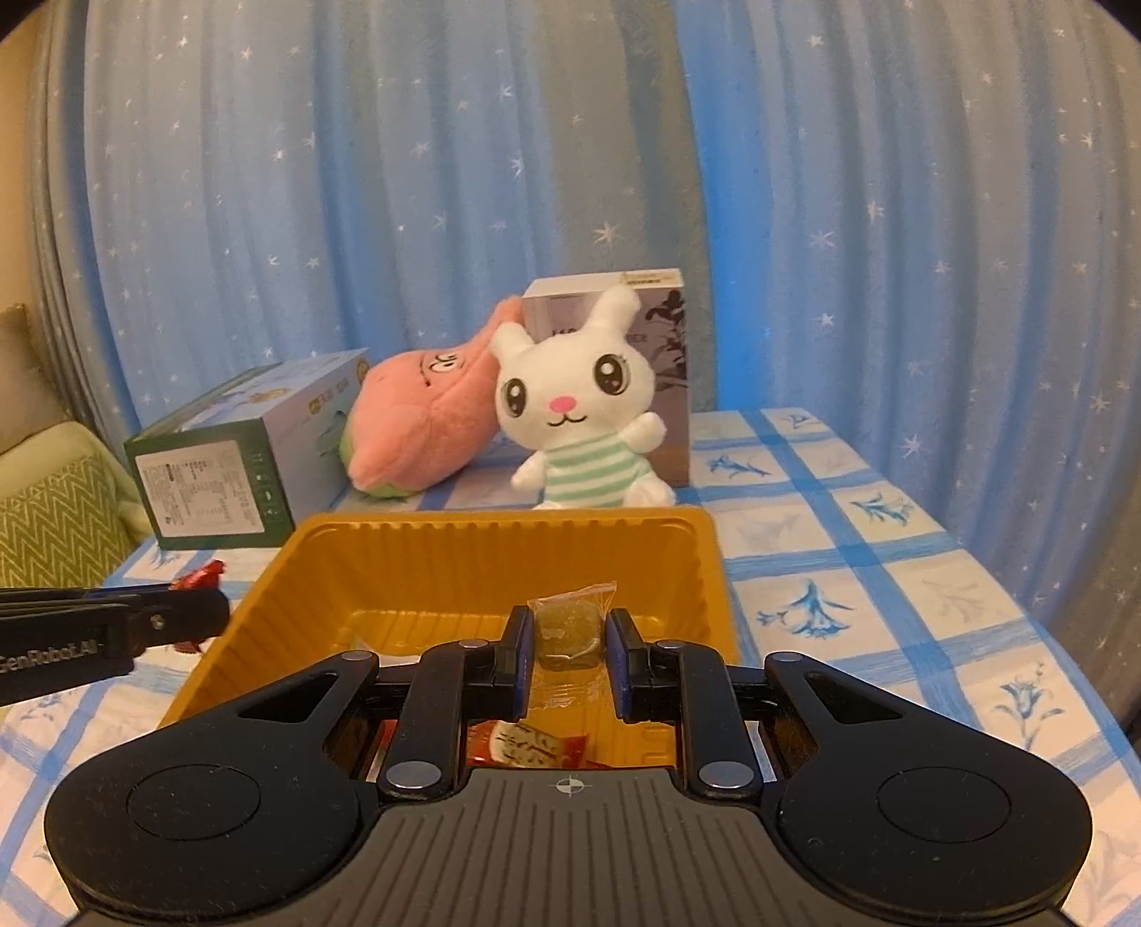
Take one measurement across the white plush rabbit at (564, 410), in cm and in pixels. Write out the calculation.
Actual size ≈ 12.2 cm
Edge pixels: (500, 423), (654, 393)
Apparent size = √((654 - 500)² + (423 - 393)²) = 157 px
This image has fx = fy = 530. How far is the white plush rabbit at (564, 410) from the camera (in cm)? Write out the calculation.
Distance from the camera = focal length · actual size / apparent size = 530 · 12.2 / 157 = 41.2 cm
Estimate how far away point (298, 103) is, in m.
0.57
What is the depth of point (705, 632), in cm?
24.2
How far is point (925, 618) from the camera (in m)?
0.29
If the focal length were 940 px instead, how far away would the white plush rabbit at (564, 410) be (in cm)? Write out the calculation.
Distance from the camera = focal length · actual size / apparent size = 940 · 12.2 / 157 = 73.0 cm
